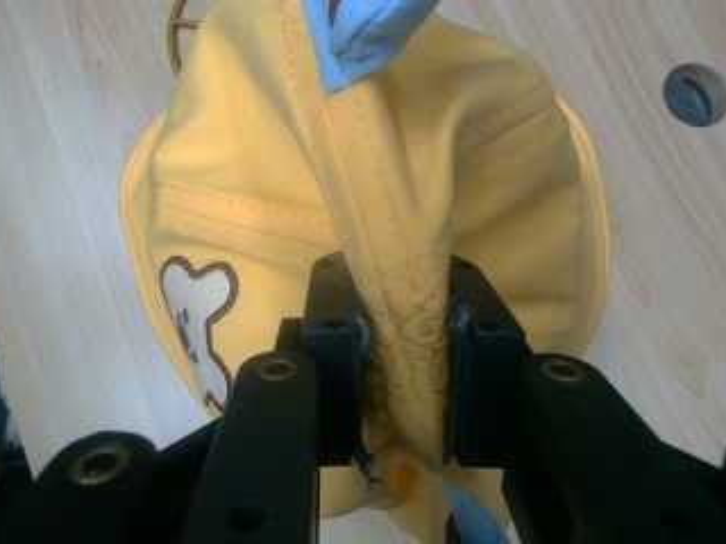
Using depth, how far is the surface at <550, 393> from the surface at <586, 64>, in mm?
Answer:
approx. 367 mm
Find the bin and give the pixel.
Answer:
The camera can't see the bin from here.
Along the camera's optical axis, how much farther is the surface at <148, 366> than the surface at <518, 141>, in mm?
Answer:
approx. 179 mm
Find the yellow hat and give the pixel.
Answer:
<404, 227>
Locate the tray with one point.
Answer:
I don't see any tray in this image.
